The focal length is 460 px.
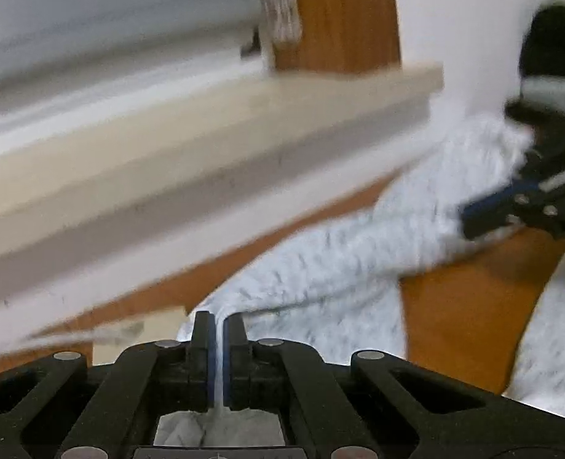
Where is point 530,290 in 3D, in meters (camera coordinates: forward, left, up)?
(0.289, -0.175, -0.044)

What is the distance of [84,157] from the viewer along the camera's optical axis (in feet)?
0.942

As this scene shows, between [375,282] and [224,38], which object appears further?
[224,38]

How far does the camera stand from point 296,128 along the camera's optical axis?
13.47 inches

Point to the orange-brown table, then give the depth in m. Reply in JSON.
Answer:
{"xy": [466, 325], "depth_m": 0.270}

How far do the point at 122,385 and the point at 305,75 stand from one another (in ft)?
1.322

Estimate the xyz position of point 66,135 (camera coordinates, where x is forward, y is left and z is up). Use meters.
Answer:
(0.345, 0.177, 0.078)

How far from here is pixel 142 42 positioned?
1.174 ft

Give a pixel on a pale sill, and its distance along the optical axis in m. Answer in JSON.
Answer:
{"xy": [86, 189], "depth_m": 0.256}

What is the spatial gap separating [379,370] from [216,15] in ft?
1.245

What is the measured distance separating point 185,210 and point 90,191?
0.338 feet

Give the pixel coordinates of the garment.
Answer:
[332, 282]

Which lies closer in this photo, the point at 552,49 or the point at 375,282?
the point at 375,282

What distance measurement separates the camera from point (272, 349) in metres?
0.108

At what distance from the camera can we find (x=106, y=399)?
7.5 centimetres

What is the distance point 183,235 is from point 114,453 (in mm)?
304

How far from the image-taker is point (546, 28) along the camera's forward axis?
0.568m

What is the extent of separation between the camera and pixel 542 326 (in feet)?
0.841

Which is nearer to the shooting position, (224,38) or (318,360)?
(318,360)

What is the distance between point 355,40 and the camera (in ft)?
1.281
